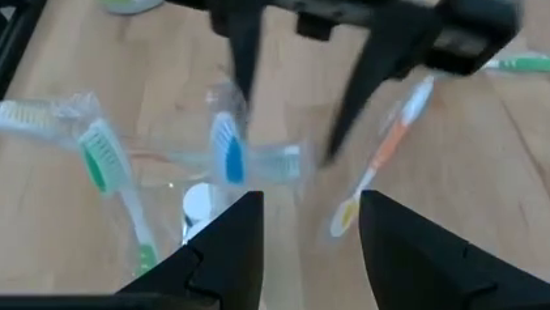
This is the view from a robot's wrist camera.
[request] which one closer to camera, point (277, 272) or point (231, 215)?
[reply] I'd say point (231, 215).
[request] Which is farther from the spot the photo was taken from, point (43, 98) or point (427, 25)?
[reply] Point (43, 98) is deeper.
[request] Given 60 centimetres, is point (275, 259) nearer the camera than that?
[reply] yes
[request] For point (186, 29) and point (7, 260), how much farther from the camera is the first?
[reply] Around 13.6 centimetres deeper.
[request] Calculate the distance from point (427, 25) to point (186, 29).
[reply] They're about 33.9 centimetres apart.
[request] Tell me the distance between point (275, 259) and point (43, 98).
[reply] That's roughly 30.0 centimetres.
